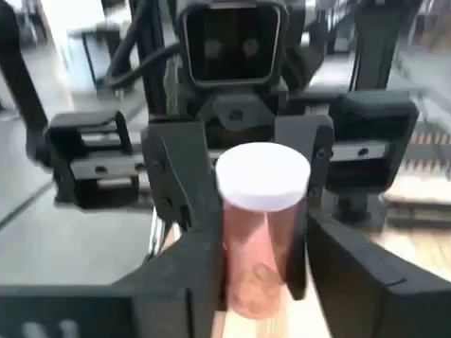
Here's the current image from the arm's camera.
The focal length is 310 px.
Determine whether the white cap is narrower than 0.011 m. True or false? False.
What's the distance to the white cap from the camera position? Roughly 0.091 m.
